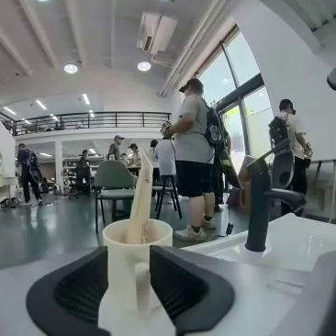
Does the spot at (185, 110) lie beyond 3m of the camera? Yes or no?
no
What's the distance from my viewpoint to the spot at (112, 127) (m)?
5.971m
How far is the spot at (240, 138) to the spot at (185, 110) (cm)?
297.6cm
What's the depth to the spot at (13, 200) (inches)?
90.2in
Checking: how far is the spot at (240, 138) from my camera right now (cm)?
369.2cm
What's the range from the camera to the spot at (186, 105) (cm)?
134.9cm
